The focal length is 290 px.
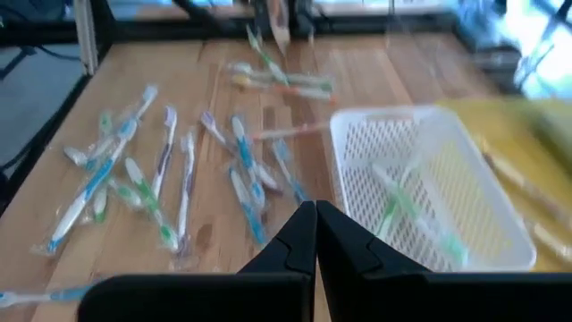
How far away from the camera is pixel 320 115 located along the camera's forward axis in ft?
1.494

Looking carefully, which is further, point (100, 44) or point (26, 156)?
point (100, 44)

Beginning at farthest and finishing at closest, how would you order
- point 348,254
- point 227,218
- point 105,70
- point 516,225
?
1. point 105,70
2. point 227,218
3. point 516,225
4. point 348,254

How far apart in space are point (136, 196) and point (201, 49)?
1.169 feet

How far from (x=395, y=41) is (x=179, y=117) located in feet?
1.485

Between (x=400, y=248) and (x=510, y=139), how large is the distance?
0.852 feet

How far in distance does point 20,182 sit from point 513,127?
68.0 centimetres

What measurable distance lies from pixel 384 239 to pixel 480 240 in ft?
0.301

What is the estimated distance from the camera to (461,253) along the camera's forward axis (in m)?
0.309

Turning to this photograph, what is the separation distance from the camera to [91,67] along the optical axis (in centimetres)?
53.0

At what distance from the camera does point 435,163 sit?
364mm

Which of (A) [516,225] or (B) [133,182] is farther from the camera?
(B) [133,182]

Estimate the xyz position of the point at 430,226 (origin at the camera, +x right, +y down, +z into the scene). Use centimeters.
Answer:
(15.8, 7.6, 33.3)

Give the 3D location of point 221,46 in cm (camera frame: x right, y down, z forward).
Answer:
(-14.5, -23.1, 58.6)

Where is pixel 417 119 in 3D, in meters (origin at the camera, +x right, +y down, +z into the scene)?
(0.151, -0.050, 0.351)

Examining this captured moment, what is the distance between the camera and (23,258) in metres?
0.308

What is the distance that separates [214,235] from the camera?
0.327 metres

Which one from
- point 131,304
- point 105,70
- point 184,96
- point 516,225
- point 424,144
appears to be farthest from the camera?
point 105,70

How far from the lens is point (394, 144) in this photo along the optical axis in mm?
374

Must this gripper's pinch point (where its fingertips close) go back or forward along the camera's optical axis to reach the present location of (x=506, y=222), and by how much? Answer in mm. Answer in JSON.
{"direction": "forward", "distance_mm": 146}

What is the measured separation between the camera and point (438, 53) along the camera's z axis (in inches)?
22.39

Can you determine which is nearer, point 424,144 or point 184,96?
point 424,144

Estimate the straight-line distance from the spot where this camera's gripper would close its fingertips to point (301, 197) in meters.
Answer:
0.249

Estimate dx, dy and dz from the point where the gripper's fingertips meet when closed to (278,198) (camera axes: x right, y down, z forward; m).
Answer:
(-0.028, 0.027, 0.250)

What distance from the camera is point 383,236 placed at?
1.044 feet

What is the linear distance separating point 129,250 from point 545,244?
0.457m

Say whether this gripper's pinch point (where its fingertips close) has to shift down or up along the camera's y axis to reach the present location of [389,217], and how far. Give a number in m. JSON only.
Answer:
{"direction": "down", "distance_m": 0.046}
